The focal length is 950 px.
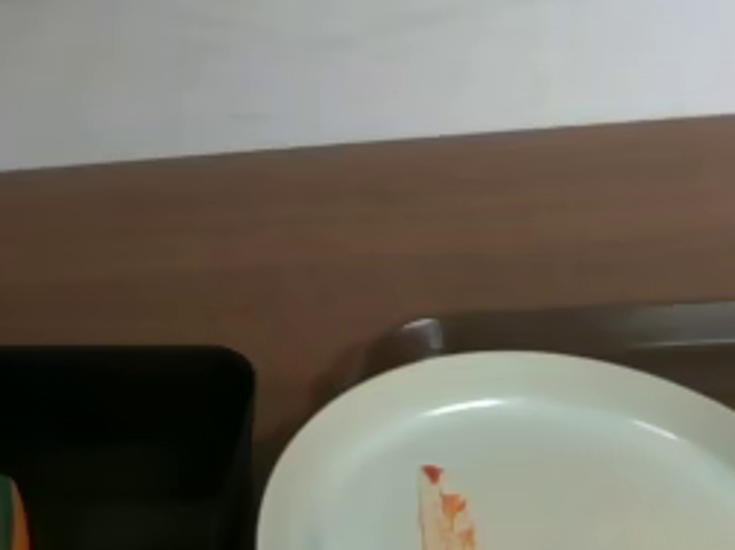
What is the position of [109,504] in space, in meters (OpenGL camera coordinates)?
(-0.094, -0.084, -0.348)

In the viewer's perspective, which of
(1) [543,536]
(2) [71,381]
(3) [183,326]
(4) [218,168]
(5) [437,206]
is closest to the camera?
(1) [543,536]

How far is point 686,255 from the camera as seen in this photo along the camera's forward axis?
0.48 m

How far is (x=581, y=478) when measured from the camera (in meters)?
0.33

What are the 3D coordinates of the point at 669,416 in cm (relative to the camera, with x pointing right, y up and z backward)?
(10.9, -5.1, -34.7)

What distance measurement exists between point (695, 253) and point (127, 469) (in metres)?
0.30

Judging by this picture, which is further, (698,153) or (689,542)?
(698,153)

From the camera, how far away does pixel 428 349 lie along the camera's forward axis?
42.0cm

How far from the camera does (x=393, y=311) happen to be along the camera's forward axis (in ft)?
1.49

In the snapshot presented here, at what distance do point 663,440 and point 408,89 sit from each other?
1.083 feet

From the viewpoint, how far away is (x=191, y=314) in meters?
0.46

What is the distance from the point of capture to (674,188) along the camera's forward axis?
54.7cm

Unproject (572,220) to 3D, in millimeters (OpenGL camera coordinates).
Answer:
(112, 30, -522)

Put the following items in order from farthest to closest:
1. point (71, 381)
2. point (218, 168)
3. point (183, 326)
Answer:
1. point (218, 168)
2. point (183, 326)
3. point (71, 381)

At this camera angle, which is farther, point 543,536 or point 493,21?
point 493,21

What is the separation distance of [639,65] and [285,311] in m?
0.31

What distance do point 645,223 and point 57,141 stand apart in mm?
368

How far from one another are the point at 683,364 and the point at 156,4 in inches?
14.52

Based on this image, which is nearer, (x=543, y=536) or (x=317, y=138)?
(x=543, y=536)

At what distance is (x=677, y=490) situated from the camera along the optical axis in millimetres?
329

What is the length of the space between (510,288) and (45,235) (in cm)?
26.4

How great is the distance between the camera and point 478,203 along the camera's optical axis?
0.55 meters

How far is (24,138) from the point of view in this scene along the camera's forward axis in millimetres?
607
